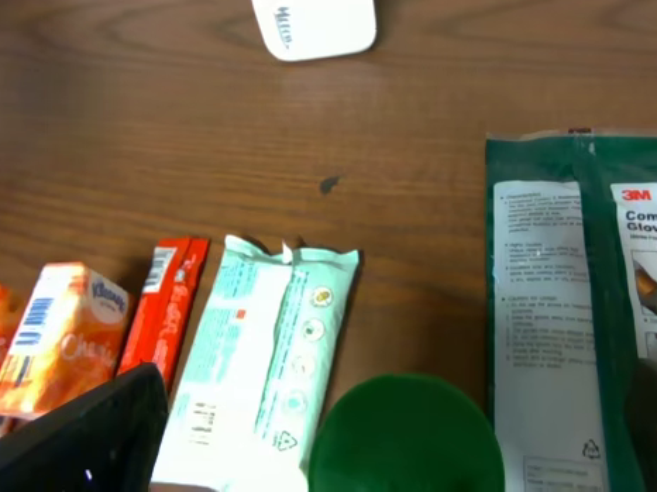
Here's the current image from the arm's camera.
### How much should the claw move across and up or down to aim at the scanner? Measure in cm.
6.0 cm to the left, 7.6 cm up

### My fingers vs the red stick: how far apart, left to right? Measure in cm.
12.9 cm to the left

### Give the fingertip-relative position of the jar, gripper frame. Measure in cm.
0.6 cm to the right, 5.5 cm down, 3.8 cm forward

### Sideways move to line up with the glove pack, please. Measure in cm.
11.1 cm to the right

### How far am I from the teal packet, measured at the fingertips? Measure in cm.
approx. 15.7 cm

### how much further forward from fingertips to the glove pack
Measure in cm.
approx. 12.8 cm

